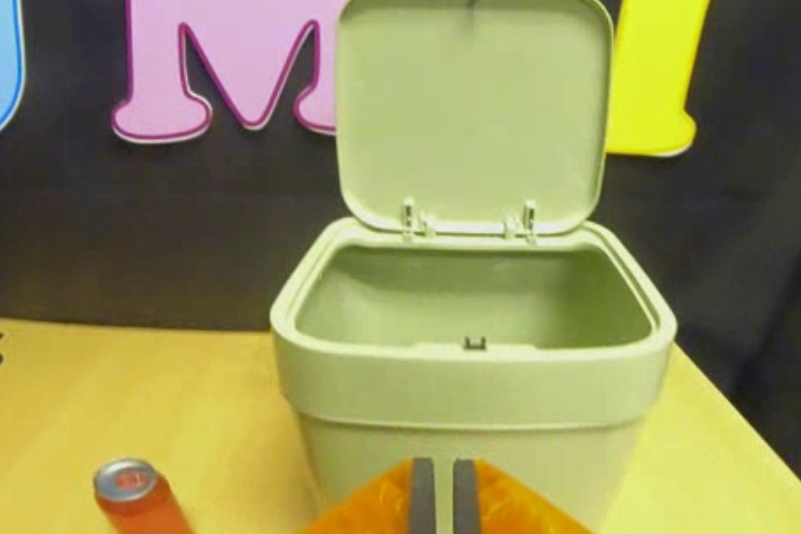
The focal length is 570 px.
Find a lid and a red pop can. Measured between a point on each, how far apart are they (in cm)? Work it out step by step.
Lid: pixel (472, 61), depth ≈ 36.5 cm
Red pop can: pixel (133, 497), depth ≈ 31.6 cm
Gap across the image ≈ 41.7 cm
Depth gap = 36.5 − 31.6 = 4.9 cm
Distance = √(gap across the image² + depth gap²) = √(41.7² + 4.9²) = 42.0 cm
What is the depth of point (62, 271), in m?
0.65
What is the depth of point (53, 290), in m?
0.67
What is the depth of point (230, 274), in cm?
67.3
